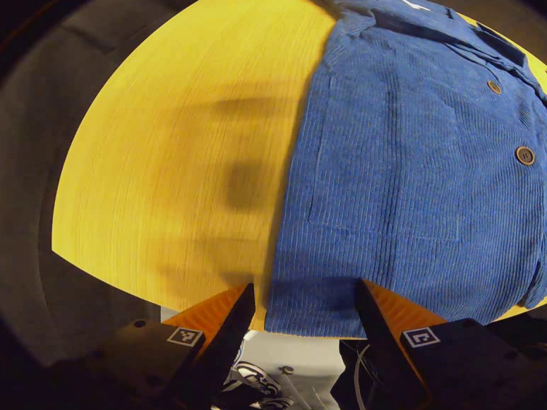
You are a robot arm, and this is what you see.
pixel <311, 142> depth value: 158 mm
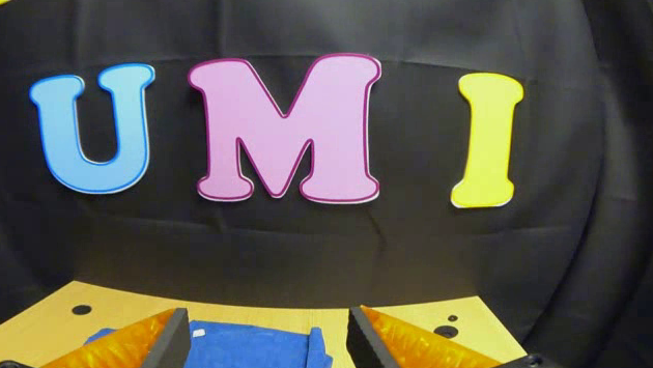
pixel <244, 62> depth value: 557 mm
